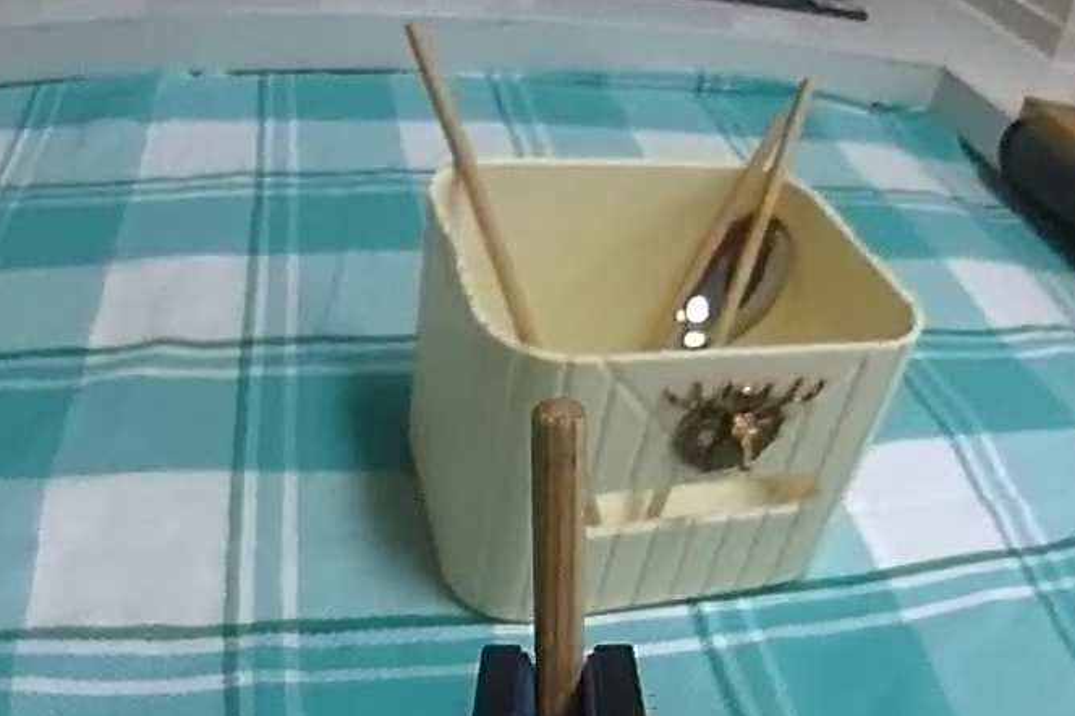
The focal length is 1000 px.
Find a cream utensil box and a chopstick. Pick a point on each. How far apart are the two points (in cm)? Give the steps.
Cream utensil box: at (685, 522), depth: about 35.2 cm
Chopstick: at (460, 149), depth: about 36.6 cm
Gap across the image: about 16.0 cm
Depth gap = 36.6 - 35.2 = 1.4 cm
Distance = sqrt(gap across the image^2 + depth gap^2) = sqrt(16.0^2 + 1.4^2) = 16.1 cm
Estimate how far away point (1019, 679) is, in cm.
37.3
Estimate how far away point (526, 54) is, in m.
0.741
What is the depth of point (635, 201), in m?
0.402
